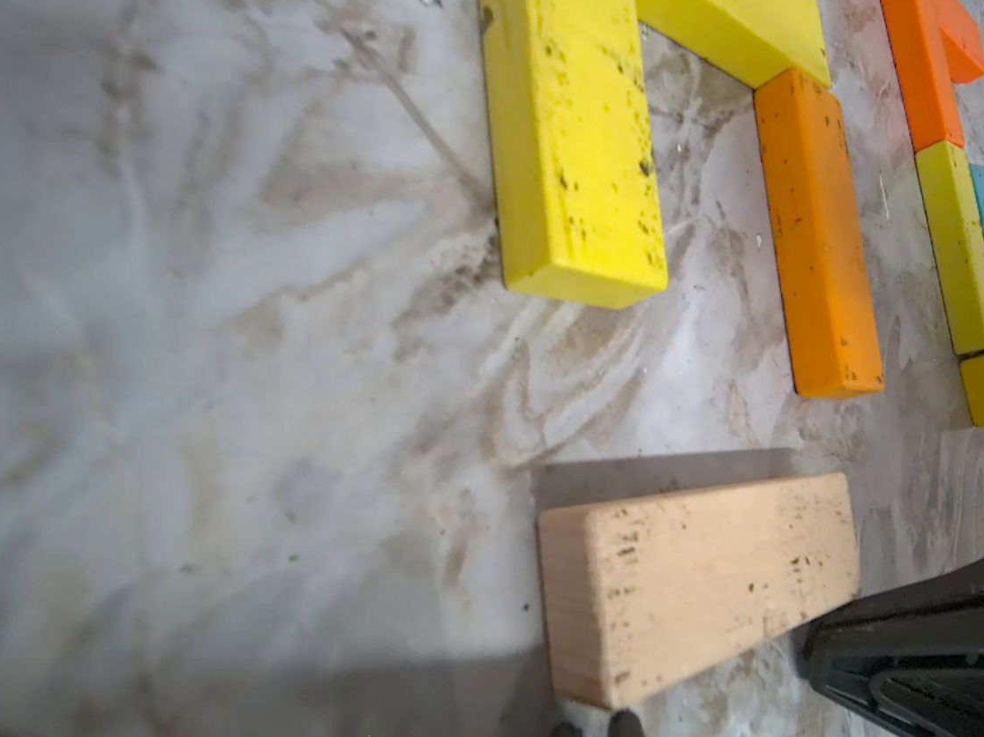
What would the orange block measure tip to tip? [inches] Around 3.5 inches.
